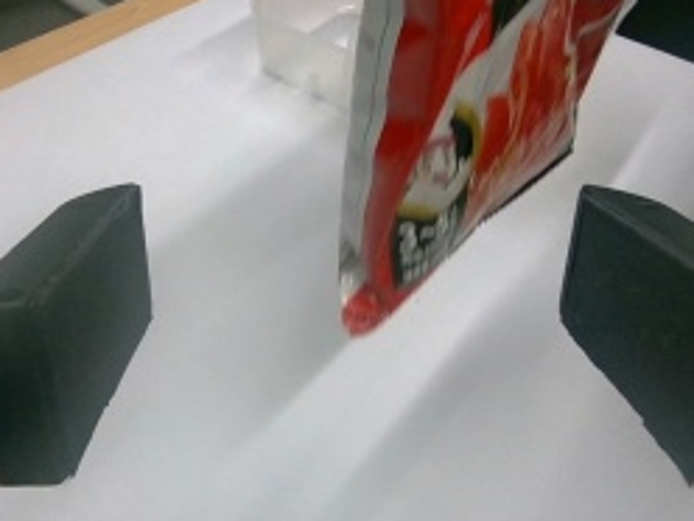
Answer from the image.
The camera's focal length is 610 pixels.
farther from lens, point (214, 452) or point (524, 334):
Point (524, 334).
additional distance point (250, 96) beyond point (166, 340):
0.139 meters.
depth reading for point (127, 88):
0.429 meters.
point (102, 121)/point (116, 499) farther from lens:
Point (102, 121).
d(point (214, 452), point (166, 340)):
0.064 meters.
